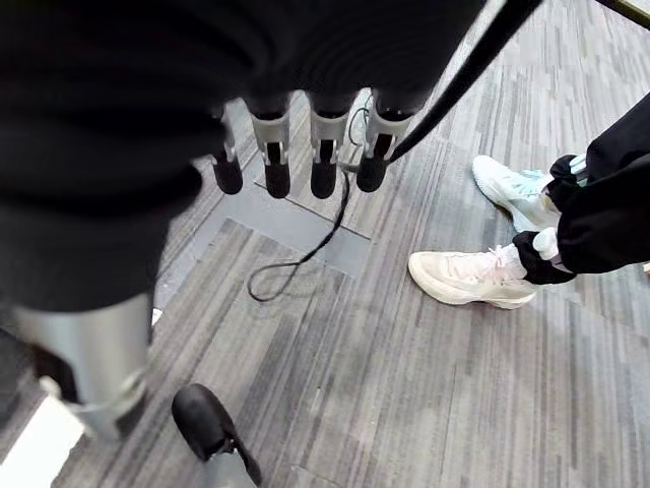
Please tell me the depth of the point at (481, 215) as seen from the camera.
about 82.4 cm
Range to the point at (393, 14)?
about 6.4 cm
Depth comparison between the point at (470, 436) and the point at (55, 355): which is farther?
the point at (470, 436)
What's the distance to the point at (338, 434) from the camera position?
about 55.0 cm
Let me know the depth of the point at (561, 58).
about 127.8 cm
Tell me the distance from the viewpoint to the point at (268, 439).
about 52.7 cm
